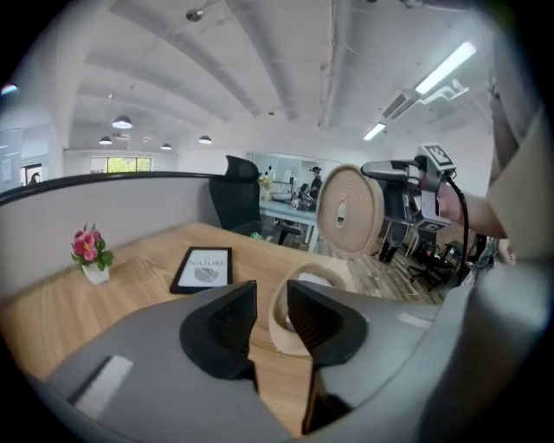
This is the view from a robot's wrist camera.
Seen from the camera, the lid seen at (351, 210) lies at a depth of 26.3 centimeters.
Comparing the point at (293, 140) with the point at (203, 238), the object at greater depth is the point at (293, 140).
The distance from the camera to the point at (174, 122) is 413.5 centimeters.
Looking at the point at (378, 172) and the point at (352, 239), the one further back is the point at (352, 239).
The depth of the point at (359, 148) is 417.1 centimeters.
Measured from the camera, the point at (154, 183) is 43.9 centimeters away.
